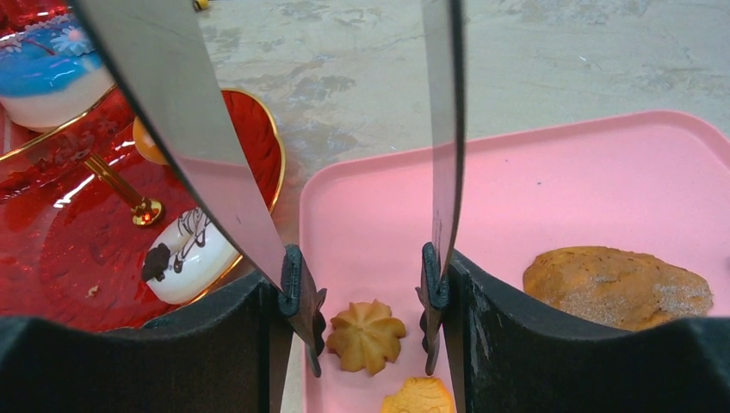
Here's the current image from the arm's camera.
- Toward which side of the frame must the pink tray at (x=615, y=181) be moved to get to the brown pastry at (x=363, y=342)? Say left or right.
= left
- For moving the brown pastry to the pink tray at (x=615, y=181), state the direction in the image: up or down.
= up
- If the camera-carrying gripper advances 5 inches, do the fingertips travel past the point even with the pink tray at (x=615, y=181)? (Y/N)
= Y
